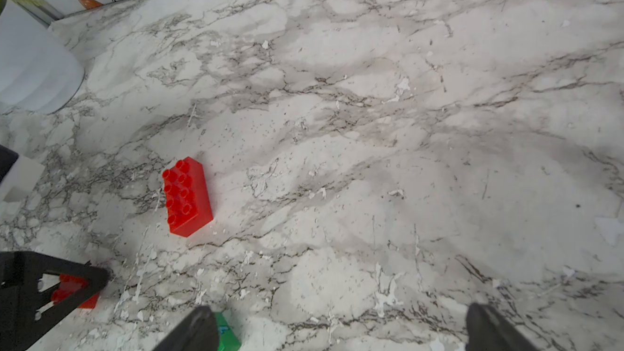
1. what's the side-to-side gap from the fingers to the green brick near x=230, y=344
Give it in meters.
0.076 meters left.
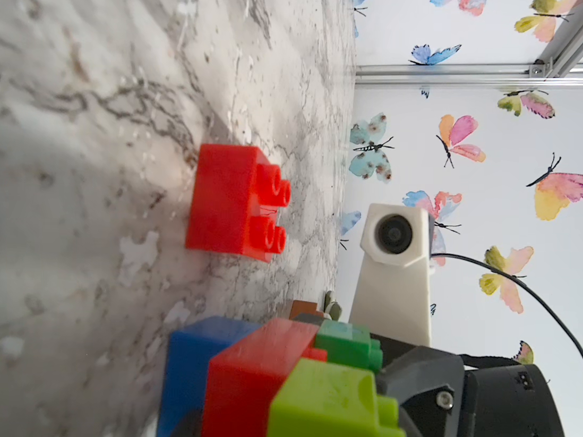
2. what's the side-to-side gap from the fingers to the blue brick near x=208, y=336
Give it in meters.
0.022 meters left.
